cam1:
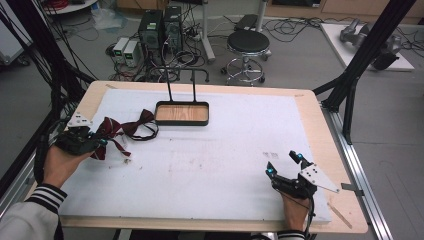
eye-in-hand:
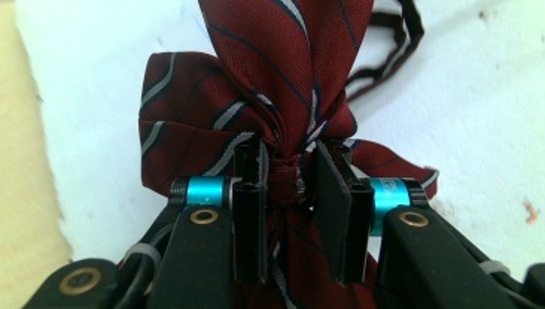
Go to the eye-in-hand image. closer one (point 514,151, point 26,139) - point 514,151
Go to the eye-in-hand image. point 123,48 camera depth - 244 mm
